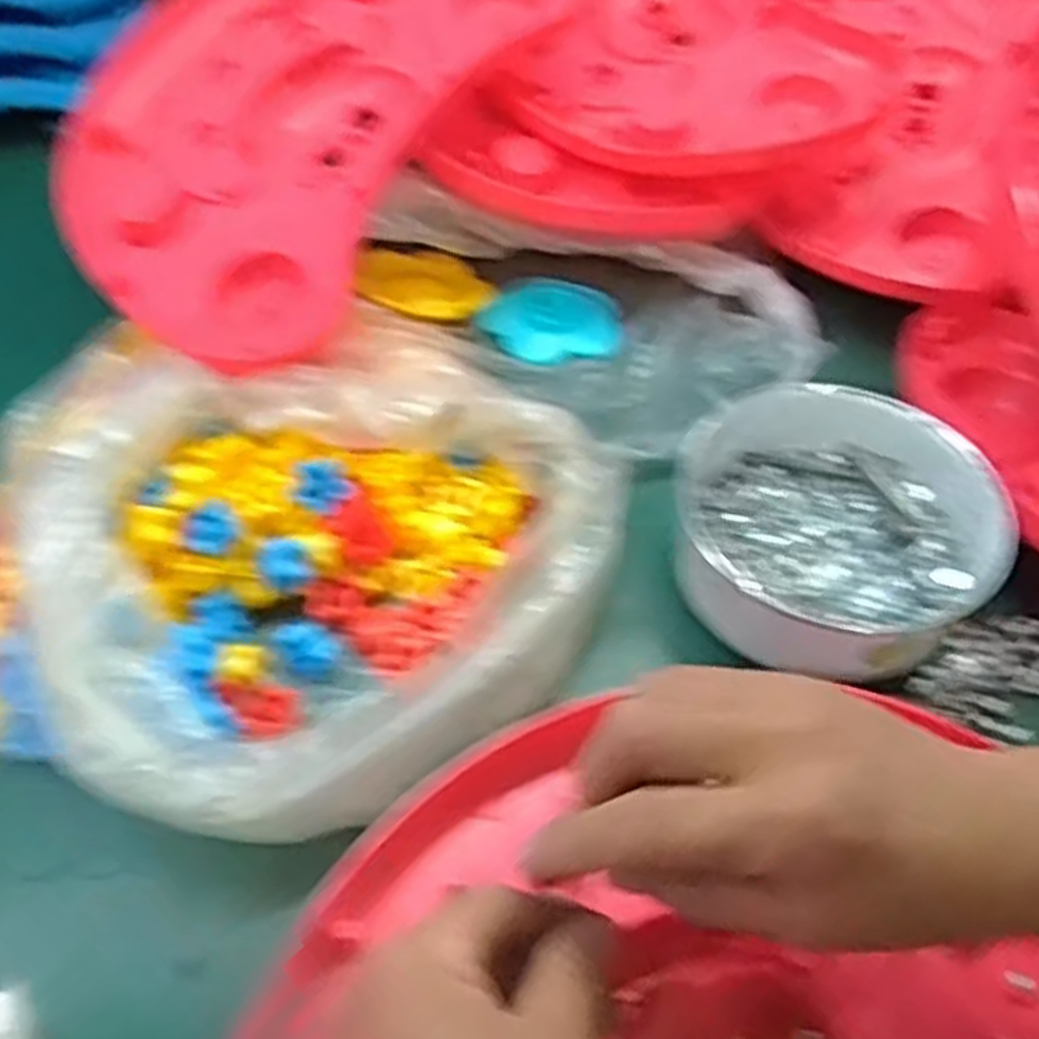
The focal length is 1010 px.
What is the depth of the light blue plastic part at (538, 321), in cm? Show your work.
Edges: (472, 322), (622, 322)
Real size ≈ 9.1 cm
Size in pixels = 622 − 472 = 150 px
Distance from the camera = focal length × real size ÷ size in pixels = 1010 × 9.1 ÷ 150 = 61.3 cm
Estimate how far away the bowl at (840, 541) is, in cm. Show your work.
Edges: (674, 537), (1020, 537)
Real size ≈ 16.9 cm
Size in pixels = 1020 − 674 = 346 px
Distance from the camera = focal length × real size ÷ size in pixels = 1010 × 16.9 ÷ 346 = 49.3 cm
